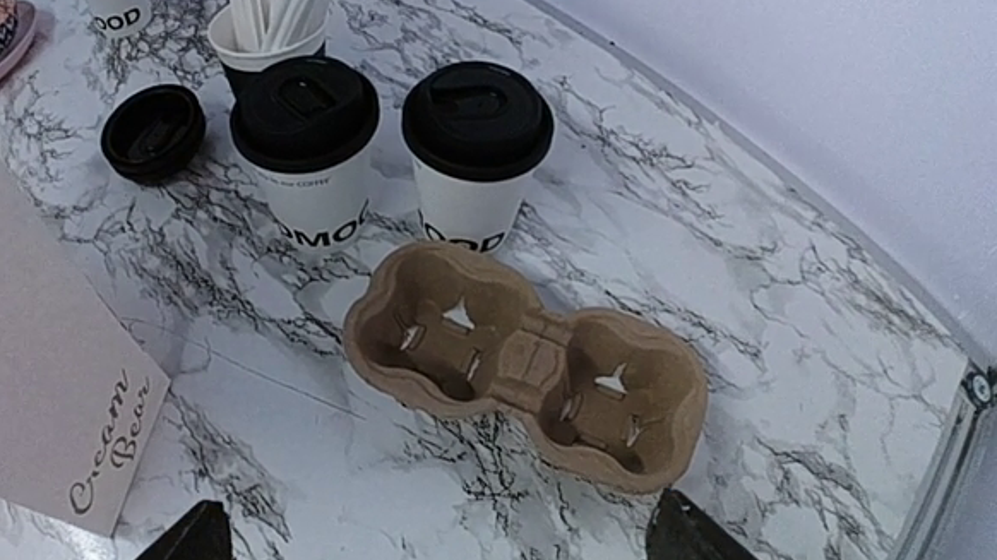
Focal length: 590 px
Euclidean distance to the gripper's fingertips: which is smaller, that of the paper bag at [31, 399] or that of the black lid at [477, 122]? Name the object.
paper bag

which direction does the paper bag at [31, 399] need to be dragged to reach the brown cup tray at [607, 391], right or left?
right

From the camera's point of view, does the brown cup tray at [607, 391] need to move closer or farther to get to the paper bag at [31, 399]?
closer

